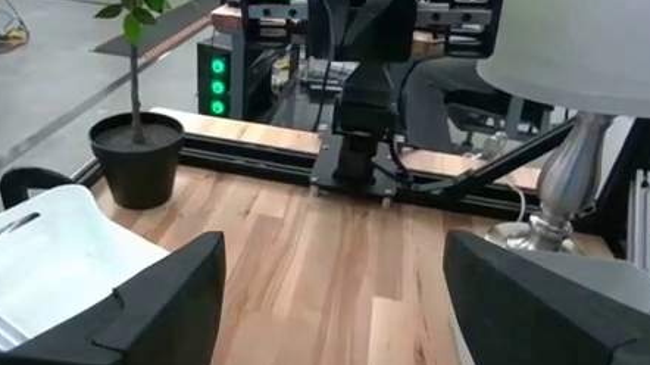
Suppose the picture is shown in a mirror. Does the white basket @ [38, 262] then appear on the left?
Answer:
no
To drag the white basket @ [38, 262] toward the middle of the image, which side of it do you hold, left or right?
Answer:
right
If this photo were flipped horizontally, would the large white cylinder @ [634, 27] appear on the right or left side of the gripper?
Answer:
left
